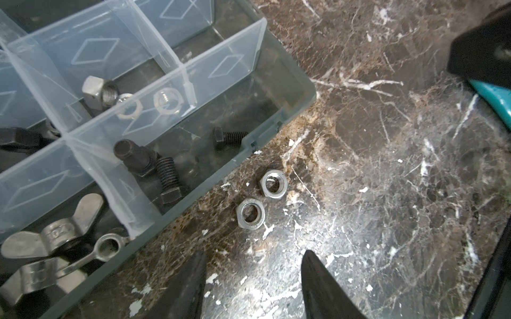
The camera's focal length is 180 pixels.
Which side of the photo, top or bottom, should a crop start from so that the bolt @ <139, 157> disappears before the silver nut @ <252, 225>?

Top.

If the gripper is at the image centre, which way, right or left, must it move in the image to reach the bolt @ <139, 157>?

Left.

Treating the image as a 2D array with row 0 at the bottom, is the bolt @ <139, 157> in a lower-numbered row than the silver nut @ <252, 225>?

No.

Taking the bolt @ <139, 157> as zero, is the gripper's sideways error toward the camera's left or right?

Right.

